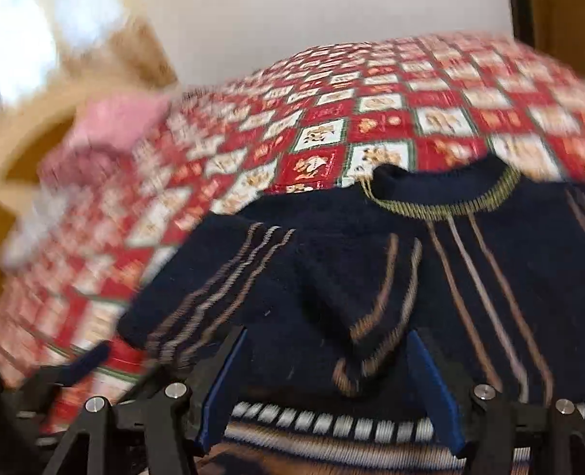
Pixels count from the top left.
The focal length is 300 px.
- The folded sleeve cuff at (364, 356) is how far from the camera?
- approx. 0.162 m
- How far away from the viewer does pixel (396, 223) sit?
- approx. 0.238 m
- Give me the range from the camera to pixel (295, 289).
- approx. 0.215 m
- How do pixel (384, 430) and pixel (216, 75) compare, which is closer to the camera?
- pixel (384, 430)
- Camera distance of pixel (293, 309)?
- approx. 0.202 m
